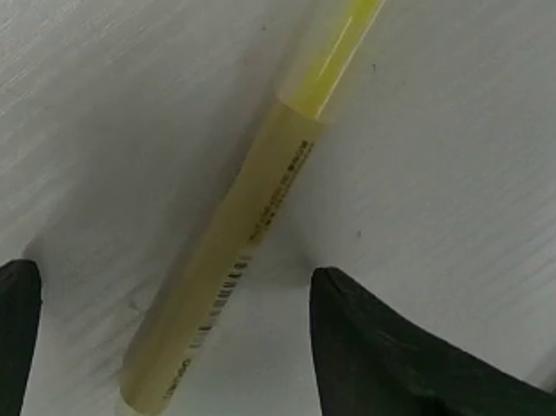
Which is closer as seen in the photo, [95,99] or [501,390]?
[501,390]

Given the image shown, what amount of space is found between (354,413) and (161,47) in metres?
0.07

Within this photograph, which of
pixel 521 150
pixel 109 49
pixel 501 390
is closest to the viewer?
pixel 501 390

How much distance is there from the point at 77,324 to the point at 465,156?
8.9cm

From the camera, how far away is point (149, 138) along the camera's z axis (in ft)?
0.44

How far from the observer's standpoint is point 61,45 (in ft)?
0.41

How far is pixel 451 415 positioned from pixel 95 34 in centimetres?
9.0

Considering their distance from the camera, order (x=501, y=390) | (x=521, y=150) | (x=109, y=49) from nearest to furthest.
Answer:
(x=501, y=390) → (x=109, y=49) → (x=521, y=150)

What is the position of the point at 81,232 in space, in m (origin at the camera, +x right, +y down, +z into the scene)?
(-0.041, 0.005, 0.141)

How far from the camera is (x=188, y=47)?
12.8cm

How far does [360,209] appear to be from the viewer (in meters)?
0.15

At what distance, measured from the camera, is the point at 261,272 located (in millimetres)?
151

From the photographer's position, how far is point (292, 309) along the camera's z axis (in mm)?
156

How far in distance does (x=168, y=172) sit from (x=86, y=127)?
0.02 m

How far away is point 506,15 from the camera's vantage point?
135 millimetres

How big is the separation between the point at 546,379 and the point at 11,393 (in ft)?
0.40

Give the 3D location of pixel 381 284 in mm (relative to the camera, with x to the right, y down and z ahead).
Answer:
(22, 17, 157)

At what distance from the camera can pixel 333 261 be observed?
0.15 m

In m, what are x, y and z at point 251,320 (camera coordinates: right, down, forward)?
(-0.006, 0.025, 0.156)

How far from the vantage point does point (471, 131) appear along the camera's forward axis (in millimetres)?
144

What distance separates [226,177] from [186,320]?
0.03 m

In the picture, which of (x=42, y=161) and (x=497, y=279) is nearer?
(x=42, y=161)

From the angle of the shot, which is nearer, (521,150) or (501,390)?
(501,390)
